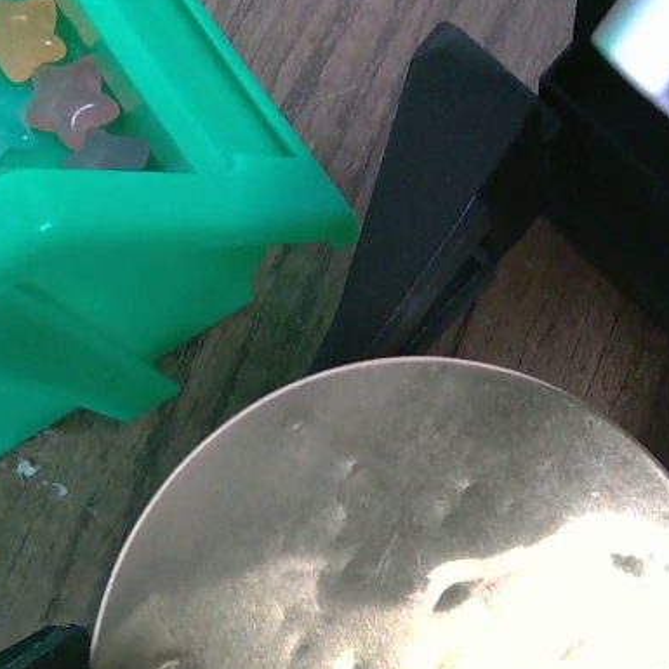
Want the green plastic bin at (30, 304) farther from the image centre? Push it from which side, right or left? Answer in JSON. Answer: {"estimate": "right"}
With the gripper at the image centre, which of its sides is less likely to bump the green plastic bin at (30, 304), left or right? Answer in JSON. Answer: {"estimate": "right"}
